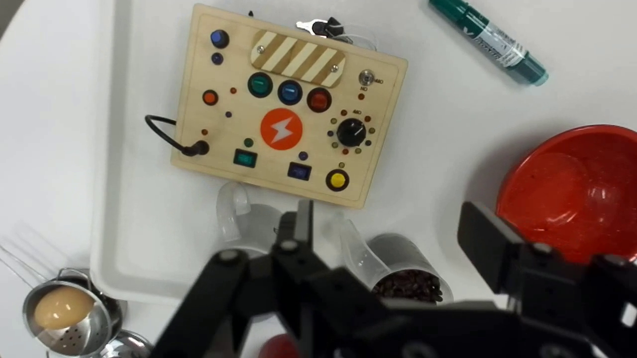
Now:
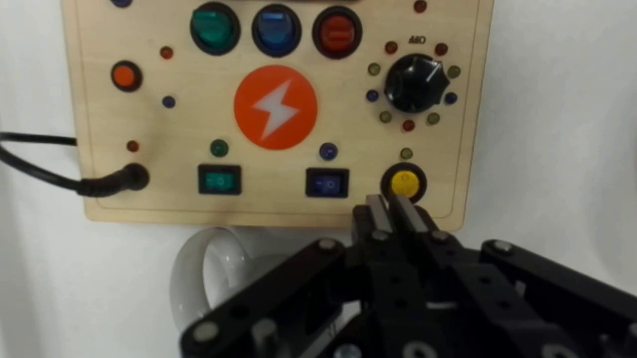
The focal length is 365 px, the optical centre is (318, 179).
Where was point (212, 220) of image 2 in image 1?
[236, 178]
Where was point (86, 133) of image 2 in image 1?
[182, 120]
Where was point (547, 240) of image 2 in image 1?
[411, 226]
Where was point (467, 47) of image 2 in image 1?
[380, 120]
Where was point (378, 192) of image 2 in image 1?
[324, 181]
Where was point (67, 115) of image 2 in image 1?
[165, 104]
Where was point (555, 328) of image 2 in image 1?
on the gripper
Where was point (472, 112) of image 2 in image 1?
[377, 152]
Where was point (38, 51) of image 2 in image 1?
[158, 67]
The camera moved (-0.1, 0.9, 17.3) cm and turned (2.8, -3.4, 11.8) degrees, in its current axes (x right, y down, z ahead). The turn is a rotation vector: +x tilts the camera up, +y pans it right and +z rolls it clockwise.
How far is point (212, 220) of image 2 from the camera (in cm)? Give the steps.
Match in image 1: (236, 178)
Lens distortion: small
Without the rotation = (236, 178) rotated by (-2.8, 3.4, -11.8) degrees = (262, 210)
Parallax in x = 262 - 212 = 50 px
Pixels from centre = 262 - 318 = -56 px
Depth = (focal length * move right - pixels from centre * move ahead) / parallax = (365 * (-0.1) - (-56) * 17.3) / 50 = (-36.5 - (-968.8)) / 50 = 932.3 / 50 = 18.6 cm
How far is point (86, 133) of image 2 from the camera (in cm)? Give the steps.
Match in image 1: (182, 120)
Lens distortion: small
Without the rotation = (182, 120) rotated by (-2.8, 3.4, -11.8) degrees = (200, 165)
Parallax in x = 200 - 86 = 114 px
Pixels from centre = 200 - 318 = -118 px
Depth = (focal length * move right - pixels from centre * move ahead) / parallax = (365 * (-0.1) - (-118) * 17.3) / 114 = (-36.5 - (-2041.4)) / 114 = 2004.9 / 114 = 17.6 cm
